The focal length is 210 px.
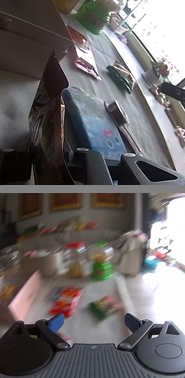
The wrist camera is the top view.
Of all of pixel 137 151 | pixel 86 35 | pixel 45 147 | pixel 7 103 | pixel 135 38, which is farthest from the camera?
pixel 135 38

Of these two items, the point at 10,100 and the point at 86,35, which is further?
the point at 86,35

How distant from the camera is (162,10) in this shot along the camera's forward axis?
3.079 meters

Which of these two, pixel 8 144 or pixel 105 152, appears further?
pixel 105 152

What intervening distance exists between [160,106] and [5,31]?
263.0 cm

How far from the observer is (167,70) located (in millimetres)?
2782

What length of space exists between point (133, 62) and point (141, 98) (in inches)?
102.04

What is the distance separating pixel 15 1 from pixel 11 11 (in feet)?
0.144

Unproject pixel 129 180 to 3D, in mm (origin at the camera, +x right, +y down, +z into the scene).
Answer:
(17, 36, 85)

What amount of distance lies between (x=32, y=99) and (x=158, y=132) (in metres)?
0.298

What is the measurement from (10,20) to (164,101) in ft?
9.018

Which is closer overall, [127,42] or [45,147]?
[45,147]

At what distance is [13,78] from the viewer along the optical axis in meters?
0.227

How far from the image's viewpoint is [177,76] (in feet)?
9.634

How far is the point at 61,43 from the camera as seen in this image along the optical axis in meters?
0.229

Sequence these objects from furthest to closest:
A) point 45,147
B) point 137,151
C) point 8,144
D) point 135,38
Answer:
point 135,38 → point 137,151 → point 8,144 → point 45,147

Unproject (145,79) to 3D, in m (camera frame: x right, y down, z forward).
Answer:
(0.712, -0.169, 2.815)

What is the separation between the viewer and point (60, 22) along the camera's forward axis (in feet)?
0.848

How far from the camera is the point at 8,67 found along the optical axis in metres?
0.222

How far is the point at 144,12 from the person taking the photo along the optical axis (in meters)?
3.312

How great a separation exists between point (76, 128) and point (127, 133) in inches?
5.11

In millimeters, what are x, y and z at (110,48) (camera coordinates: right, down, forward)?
(52, -117, 570)

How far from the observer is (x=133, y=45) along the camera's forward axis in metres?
3.369
